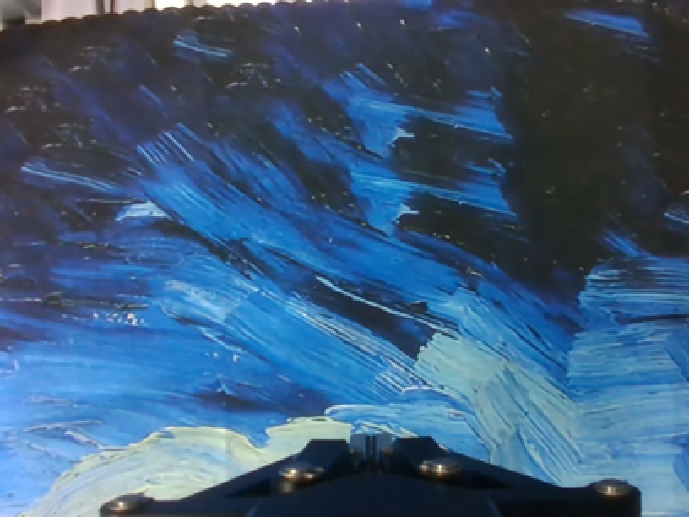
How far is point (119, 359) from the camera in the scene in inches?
12.88

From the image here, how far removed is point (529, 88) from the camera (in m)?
0.326

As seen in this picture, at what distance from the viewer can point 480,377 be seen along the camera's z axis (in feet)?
1.057

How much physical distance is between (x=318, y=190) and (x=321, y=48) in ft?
0.203

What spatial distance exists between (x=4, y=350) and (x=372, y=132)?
0.179 metres

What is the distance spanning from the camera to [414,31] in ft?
1.079

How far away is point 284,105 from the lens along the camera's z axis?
32.9 cm

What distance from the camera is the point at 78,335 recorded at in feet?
1.077

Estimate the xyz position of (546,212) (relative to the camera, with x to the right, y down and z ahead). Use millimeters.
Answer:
(87, -20, 324)

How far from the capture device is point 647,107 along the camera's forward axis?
0.324 meters

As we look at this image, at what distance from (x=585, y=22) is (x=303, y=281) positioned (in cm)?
16.7

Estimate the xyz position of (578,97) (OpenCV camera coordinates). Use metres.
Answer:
(0.102, -0.070, 0.325)

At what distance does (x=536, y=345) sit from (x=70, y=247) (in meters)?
0.202

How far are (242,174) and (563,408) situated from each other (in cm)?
16.9

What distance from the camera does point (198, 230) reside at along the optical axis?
0.328 meters

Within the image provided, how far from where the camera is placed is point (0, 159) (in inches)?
13.10

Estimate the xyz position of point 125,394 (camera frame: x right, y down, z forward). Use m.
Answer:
(-0.091, 0.057, 0.326)

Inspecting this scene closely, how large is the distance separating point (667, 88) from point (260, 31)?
0.179 metres
